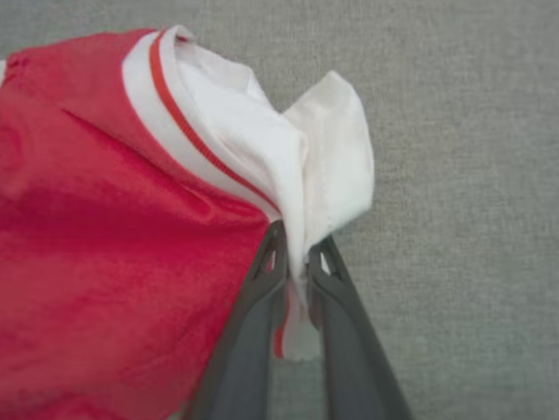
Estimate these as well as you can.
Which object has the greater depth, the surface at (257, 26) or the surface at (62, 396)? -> The surface at (257, 26) lies farther out.
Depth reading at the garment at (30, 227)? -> 13.1 cm, roughly.
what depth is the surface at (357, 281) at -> It's 12.1 cm away.
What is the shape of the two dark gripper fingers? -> Long and tapered
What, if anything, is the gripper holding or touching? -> The gripper is pinching the white edge of a red and white piece of fabric.
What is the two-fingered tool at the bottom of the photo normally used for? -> Grasping and holding objects
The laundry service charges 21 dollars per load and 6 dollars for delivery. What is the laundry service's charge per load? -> The laundry service charges 21 dollars per load.
